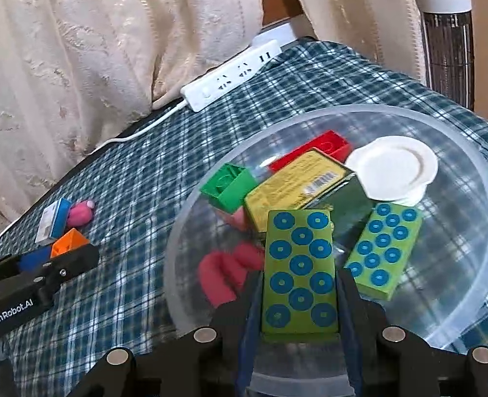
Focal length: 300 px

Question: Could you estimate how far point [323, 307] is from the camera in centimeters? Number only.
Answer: 10.4

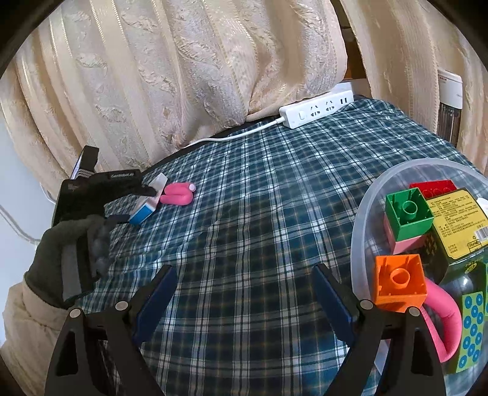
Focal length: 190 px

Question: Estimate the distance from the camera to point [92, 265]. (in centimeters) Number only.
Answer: 15.6

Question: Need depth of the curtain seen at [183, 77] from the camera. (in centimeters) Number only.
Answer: 29.3

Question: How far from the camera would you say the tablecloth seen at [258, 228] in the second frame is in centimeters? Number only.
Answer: 19.5

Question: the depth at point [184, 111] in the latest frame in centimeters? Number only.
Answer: 38.6

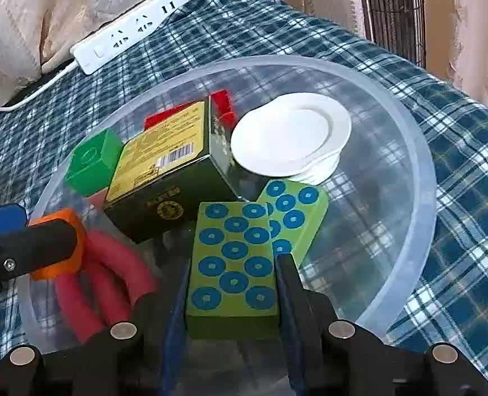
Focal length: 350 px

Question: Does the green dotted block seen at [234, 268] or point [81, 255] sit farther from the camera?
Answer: point [81, 255]

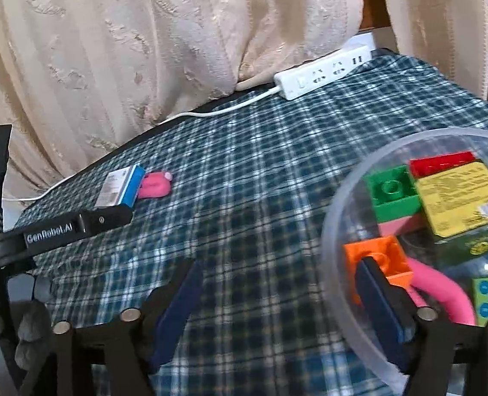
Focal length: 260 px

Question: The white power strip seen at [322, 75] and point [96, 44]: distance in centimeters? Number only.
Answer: 45.5

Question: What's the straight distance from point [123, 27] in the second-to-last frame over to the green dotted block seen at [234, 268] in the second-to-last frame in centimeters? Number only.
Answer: 42.6

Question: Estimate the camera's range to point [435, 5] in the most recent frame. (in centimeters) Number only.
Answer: 29.8

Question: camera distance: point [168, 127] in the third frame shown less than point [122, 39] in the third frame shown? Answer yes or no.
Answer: yes

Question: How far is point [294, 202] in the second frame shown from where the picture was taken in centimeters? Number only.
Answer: 20.0

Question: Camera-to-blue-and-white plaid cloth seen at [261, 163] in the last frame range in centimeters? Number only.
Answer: 31.0

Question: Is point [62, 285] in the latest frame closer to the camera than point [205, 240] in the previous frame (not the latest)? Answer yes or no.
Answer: no

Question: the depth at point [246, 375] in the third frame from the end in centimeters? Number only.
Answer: 10.0

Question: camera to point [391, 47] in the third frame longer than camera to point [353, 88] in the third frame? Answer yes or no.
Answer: yes

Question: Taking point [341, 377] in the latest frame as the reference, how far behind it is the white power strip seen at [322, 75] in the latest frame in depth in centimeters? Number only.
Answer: 26.9

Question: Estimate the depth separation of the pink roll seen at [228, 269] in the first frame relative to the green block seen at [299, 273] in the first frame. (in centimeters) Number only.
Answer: 8.0

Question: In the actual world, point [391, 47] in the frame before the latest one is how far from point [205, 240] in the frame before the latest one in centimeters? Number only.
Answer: 60.2

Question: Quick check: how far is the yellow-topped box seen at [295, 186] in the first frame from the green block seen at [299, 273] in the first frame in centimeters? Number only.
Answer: 7.6

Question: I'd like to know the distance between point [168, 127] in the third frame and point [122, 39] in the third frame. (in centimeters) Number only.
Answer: 32.0

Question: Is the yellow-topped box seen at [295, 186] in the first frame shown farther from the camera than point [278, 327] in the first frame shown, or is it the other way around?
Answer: yellow-topped box seen at [295, 186] in the first frame shown

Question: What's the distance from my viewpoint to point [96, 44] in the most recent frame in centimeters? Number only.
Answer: 41.5

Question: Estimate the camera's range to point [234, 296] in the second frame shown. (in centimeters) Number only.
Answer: 15.3

